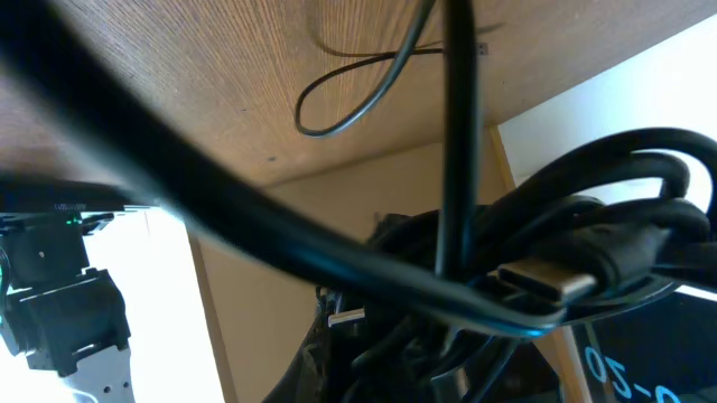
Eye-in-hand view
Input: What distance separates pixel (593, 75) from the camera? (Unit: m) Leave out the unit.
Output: 0.589
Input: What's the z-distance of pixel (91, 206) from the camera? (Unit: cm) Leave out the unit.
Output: 39.2
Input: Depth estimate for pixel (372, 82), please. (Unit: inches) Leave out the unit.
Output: 12.3
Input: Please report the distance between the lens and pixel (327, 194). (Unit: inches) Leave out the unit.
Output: 36.1
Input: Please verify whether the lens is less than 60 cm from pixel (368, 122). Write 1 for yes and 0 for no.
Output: 1
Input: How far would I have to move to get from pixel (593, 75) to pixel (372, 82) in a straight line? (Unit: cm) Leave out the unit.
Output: 47.4
